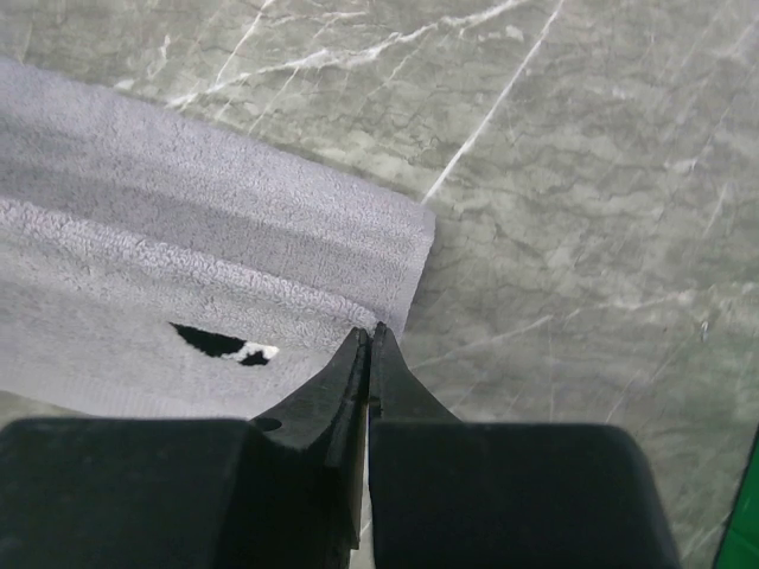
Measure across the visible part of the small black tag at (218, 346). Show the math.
Physical size ≈ 3.8 cm
Edges: (183, 338), (271, 358)
Size in pixels = √((271 - 183)² + (358 - 338)²) = 90 px
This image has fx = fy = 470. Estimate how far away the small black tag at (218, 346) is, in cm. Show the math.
Distance from the camera = focal length · physical size / size in pixels = 470 · 3.8 / 90 = 19.8 cm
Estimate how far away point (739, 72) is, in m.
0.228
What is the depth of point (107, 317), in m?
0.193
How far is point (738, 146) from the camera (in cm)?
23.1
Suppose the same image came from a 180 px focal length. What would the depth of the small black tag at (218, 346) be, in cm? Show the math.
Distance from the camera = focal length · physical size / size in pixels = 180 · 3.8 / 90 = 7.6 cm
